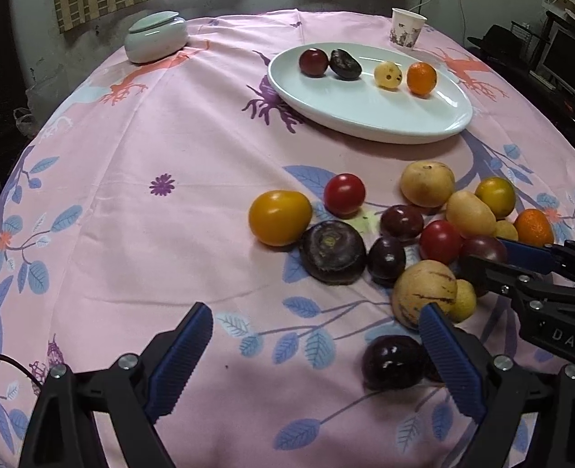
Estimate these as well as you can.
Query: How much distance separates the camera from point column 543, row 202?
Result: Looks like 21.0 cm.
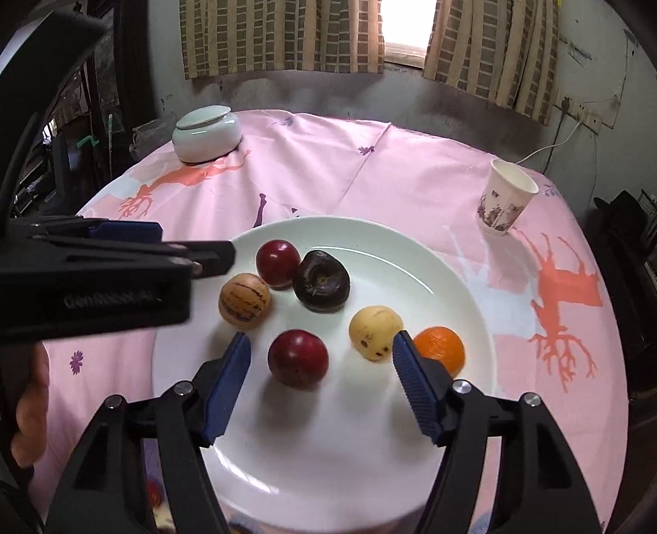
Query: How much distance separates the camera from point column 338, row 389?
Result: Looks like 17.2 cm.
